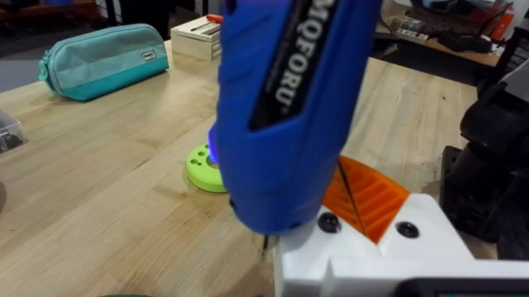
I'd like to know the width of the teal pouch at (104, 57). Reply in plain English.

I'd say 4.3 inches.

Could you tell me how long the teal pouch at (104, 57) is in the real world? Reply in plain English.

I make the teal pouch at (104, 57) about 8.9 inches.

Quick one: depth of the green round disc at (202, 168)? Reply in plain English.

That's 15.4 inches.

